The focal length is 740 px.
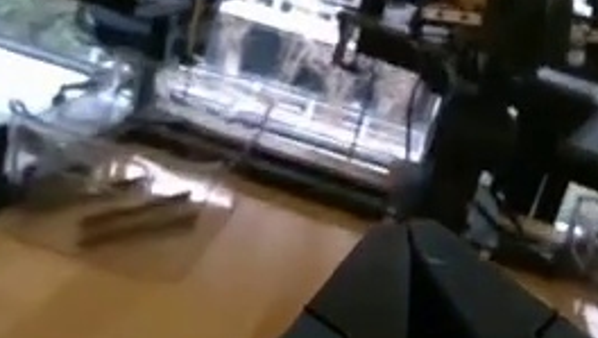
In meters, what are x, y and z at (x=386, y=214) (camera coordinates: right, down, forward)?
(0.096, 0.049, 0.801)

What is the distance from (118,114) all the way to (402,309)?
81.3 centimetres

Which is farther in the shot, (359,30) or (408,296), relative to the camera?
(359,30)

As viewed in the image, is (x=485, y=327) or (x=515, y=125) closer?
(x=485, y=327)

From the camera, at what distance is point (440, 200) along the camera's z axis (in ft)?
2.610

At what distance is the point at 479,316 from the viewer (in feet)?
0.236

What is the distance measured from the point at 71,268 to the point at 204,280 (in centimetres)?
10.2

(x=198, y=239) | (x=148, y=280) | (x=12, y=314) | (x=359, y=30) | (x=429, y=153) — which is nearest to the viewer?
(x=12, y=314)

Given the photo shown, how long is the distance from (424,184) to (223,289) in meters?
0.304

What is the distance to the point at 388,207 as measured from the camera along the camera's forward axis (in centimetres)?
79.7

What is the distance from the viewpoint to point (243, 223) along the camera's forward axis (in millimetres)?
709

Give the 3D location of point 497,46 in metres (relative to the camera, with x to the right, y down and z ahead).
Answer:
(0.162, -0.099, 0.585)

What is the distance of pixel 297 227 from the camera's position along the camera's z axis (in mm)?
727

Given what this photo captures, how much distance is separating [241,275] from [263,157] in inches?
10.45

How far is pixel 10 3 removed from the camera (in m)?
3.174

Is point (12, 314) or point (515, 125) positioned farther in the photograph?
point (515, 125)

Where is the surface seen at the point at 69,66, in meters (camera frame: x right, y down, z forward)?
(-0.989, -0.443, 3.210)

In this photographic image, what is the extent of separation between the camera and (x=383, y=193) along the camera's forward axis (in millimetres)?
836

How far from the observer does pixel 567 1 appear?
1.896 feet

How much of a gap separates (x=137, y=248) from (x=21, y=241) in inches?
3.48

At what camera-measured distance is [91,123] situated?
0.802 metres

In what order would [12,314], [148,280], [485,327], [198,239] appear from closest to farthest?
[485,327] → [12,314] → [148,280] → [198,239]

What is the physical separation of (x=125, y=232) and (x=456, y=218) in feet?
1.160
